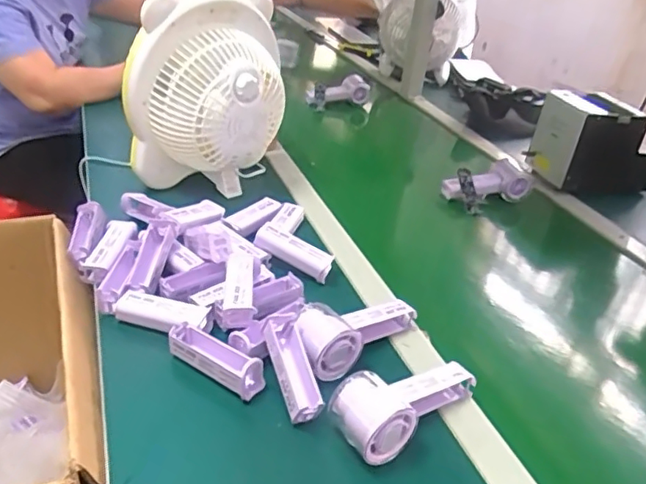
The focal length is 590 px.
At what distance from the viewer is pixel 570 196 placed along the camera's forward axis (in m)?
1.016

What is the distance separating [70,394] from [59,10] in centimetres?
118.5

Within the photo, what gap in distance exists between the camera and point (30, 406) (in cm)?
71.8

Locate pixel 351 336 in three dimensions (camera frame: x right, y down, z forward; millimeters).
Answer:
(28, 94, 579)

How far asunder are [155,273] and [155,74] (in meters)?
0.298

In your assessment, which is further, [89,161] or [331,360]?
[89,161]

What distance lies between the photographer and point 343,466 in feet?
1.660

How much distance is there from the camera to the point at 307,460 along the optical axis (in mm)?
510

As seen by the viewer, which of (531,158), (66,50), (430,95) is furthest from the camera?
(430,95)

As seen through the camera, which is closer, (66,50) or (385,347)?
(385,347)

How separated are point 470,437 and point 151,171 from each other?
594mm

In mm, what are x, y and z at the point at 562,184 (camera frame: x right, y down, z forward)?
(431, -104, 1054)

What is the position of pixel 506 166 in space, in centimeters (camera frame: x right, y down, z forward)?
(32.5, -13.5, 103.9)

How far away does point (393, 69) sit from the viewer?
64.89 inches

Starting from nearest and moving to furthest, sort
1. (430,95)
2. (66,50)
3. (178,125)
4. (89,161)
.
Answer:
(178,125) → (89,161) → (66,50) → (430,95)

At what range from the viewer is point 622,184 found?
1.098 meters

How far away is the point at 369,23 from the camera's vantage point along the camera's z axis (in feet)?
6.643

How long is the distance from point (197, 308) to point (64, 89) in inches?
30.92

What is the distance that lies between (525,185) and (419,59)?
673mm

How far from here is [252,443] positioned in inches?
20.56

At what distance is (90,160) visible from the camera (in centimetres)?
98.3

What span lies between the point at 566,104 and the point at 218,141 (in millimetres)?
608

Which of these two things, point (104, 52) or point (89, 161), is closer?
point (89, 161)
